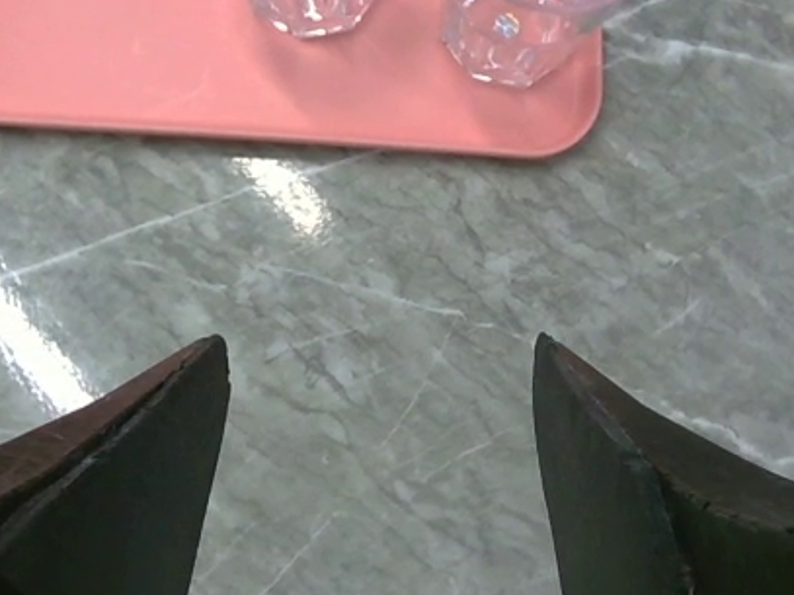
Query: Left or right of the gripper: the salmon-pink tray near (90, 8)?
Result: Going by the photo, left.
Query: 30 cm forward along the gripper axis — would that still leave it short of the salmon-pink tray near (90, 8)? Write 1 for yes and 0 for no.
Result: 0
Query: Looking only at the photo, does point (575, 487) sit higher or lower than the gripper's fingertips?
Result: In the photo, point (575, 487) appears lower than the gripper's fingertips.
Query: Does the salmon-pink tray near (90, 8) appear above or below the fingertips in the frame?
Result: The salmon-pink tray near (90, 8) appears above the fingertips in the frame.
